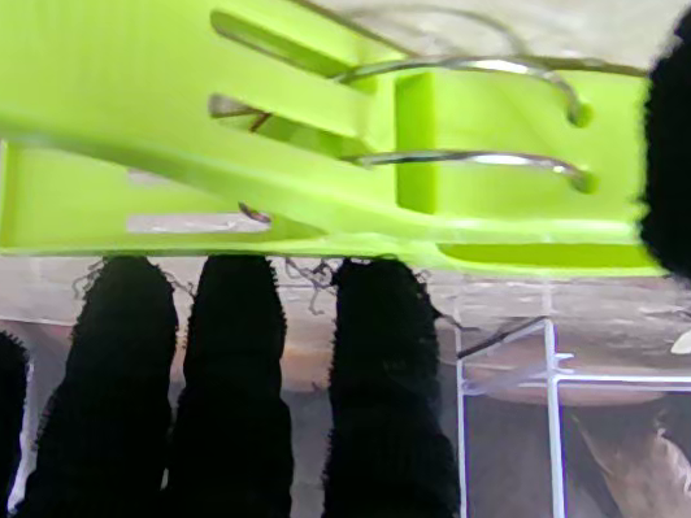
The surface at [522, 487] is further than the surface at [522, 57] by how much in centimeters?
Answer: Depth difference is 66.4 cm.
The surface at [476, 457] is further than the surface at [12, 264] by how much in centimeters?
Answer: It's 46.0 cm deeper.
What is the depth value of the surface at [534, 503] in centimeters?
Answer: Depth: 79.3 cm.
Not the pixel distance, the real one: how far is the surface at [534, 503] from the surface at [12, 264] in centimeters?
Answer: Close to 64.7 cm.
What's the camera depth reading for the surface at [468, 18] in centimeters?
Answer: That's 11.7 cm.
